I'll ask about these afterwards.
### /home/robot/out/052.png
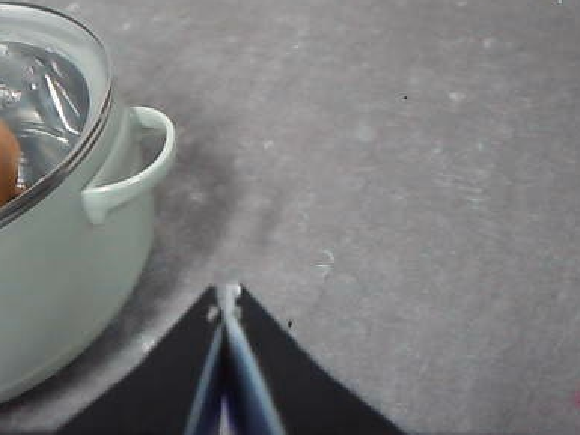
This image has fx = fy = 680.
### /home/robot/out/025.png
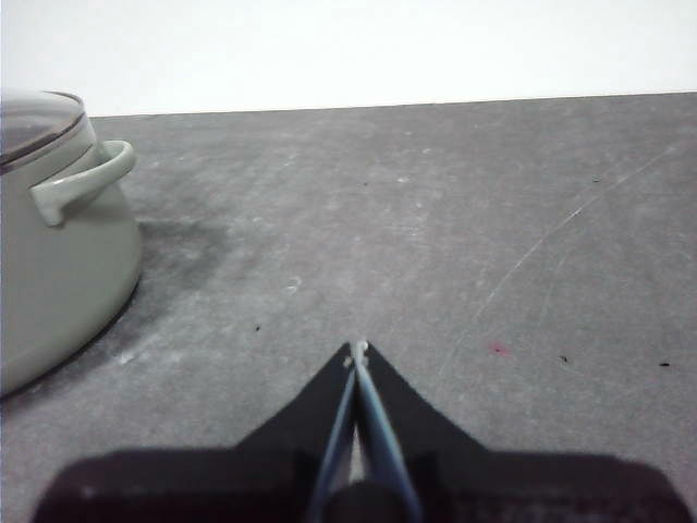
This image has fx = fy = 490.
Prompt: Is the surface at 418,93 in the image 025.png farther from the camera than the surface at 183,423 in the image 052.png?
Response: Yes.

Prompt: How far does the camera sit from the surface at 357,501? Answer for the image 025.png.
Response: 3.4 inches.

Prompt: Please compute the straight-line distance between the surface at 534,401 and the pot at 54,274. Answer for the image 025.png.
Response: 11.0 inches.

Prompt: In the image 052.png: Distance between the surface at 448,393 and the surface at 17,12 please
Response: 13.4 inches.

